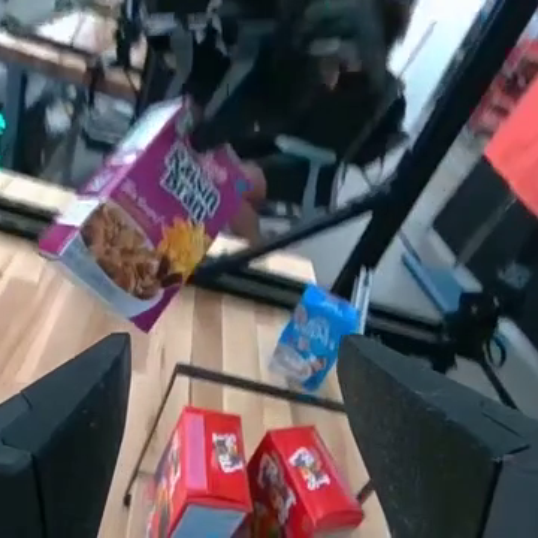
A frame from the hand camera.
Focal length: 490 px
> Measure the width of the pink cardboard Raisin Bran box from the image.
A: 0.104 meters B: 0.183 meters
A: 0.104 meters
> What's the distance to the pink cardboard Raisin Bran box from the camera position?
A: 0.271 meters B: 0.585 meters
A: 0.271 meters
